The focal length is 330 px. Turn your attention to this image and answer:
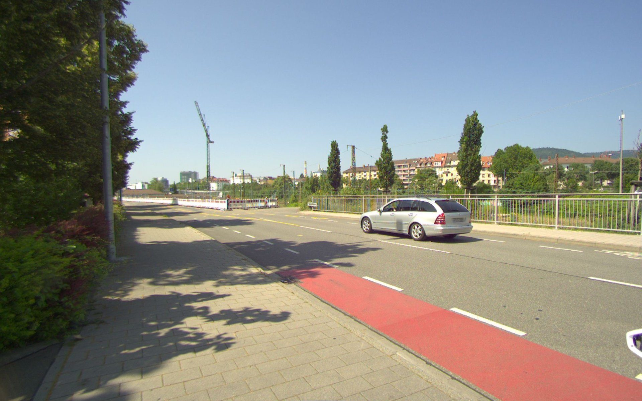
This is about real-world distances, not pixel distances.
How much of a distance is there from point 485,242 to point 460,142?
9.99 meters

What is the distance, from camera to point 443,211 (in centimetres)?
982

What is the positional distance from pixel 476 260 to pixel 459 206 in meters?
3.19

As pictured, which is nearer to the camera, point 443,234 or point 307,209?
point 443,234

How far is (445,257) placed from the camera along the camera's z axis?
7.21m

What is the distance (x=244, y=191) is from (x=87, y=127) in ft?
92.0

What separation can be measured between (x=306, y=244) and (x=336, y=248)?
3.25 feet

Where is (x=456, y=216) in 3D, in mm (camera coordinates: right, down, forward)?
(3940, 380, 9724)

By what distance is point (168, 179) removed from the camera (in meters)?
61.8

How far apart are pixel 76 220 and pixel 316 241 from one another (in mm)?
5923

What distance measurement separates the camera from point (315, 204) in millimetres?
29270

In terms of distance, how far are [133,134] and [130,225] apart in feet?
19.4

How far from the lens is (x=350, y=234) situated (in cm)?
1111

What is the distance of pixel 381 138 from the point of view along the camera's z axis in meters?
23.6

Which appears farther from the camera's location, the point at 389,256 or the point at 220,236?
the point at 220,236

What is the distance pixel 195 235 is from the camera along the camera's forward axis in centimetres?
1083

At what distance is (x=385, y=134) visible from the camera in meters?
23.7

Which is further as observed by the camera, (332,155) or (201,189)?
(201,189)

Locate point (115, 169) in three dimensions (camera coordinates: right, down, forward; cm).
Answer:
(-1106, -169, 1753)

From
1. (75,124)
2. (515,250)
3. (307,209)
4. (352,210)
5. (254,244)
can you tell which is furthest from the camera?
(307,209)

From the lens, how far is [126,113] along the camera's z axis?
16.8m

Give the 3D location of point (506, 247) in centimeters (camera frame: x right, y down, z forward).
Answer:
(453, 107, 816)

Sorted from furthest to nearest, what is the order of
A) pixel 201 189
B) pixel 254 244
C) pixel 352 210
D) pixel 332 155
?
pixel 201 189 → pixel 332 155 → pixel 352 210 → pixel 254 244
